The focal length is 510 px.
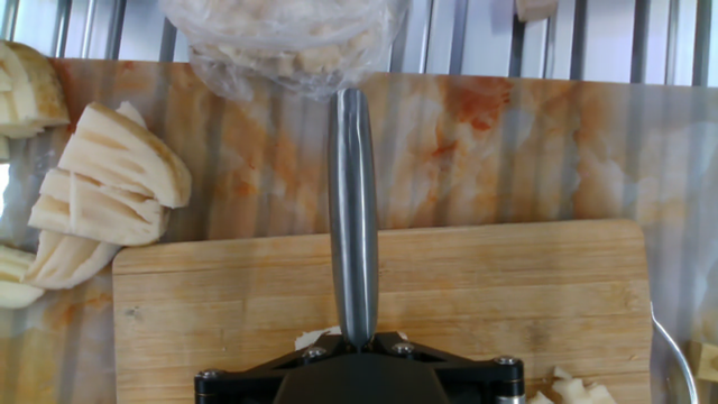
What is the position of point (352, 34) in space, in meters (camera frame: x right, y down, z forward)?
(-0.006, -0.107, 0.309)

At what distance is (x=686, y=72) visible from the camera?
33.8 centimetres

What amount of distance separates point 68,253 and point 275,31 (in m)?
0.19

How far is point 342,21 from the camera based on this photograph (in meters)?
0.30

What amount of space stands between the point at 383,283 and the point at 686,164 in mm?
214

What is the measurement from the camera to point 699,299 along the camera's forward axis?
328 mm

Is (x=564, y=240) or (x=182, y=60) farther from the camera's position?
(x=182, y=60)

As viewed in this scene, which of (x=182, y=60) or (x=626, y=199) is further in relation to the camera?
(x=182, y=60)

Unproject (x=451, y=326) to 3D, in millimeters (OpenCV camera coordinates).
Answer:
(55, 73, 318)

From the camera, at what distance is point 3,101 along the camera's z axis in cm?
33.5

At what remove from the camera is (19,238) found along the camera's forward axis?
357mm

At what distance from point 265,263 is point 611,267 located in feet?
0.71

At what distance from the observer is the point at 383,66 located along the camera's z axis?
351mm

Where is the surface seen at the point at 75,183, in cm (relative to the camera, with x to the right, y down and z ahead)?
(-17.2, -1.5, 30.4)

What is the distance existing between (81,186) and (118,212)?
2.5cm

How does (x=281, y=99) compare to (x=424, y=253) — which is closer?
(x=424, y=253)

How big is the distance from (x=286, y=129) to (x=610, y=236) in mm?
221

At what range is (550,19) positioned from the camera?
0.35 metres

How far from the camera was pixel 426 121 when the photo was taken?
1.132 ft

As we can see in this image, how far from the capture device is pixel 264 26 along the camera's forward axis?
0.30m

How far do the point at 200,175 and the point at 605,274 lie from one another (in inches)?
10.73
